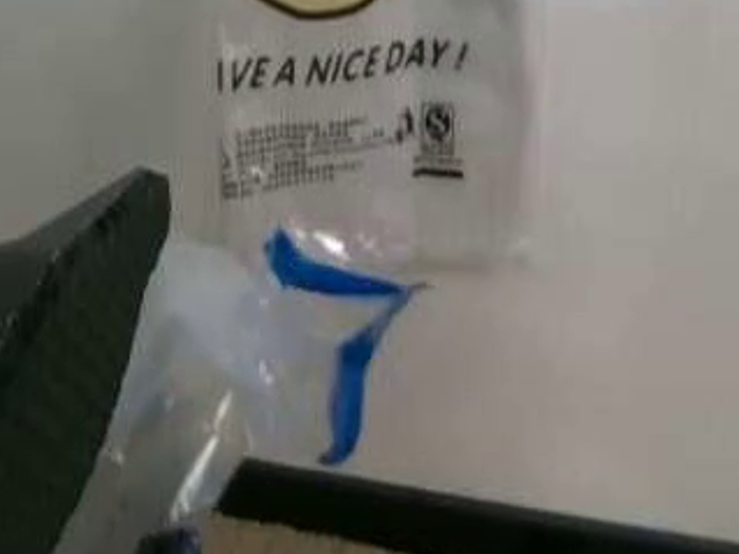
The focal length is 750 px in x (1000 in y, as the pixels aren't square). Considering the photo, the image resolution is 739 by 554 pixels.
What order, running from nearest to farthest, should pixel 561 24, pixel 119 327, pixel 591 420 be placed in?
pixel 119 327, pixel 561 24, pixel 591 420

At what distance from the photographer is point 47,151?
25.54 inches

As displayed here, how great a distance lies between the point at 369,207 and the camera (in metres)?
0.541

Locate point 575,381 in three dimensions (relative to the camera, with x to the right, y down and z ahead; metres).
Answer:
(0.156, 0.058, 0.570)

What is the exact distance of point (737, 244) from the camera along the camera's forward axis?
49.6 centimetres

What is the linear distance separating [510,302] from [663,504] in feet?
0.560

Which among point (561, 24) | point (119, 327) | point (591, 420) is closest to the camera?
point (119, 327)

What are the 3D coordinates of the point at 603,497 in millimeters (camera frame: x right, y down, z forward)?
(185, 129, 599)

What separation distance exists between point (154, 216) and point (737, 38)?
0.438 metres

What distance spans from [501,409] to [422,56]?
22.0 centimetres

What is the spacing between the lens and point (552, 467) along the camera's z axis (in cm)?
60.4

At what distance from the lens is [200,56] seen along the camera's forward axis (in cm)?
57.1

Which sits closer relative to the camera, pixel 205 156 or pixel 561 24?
pixel 561 24

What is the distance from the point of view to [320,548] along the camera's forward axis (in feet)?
2.246

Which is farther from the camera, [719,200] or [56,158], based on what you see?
[56,158]

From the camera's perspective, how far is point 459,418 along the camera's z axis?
613 millimetres

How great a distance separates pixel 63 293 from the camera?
90 mm

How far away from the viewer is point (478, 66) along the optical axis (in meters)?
0.505

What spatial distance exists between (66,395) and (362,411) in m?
0.553

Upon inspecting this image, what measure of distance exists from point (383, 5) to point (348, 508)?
33.8 cm

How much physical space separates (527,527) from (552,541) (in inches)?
0.86

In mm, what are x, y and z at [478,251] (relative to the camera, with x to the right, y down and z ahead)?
(81, -15, 555)

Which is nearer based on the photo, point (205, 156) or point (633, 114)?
point (633, 114)
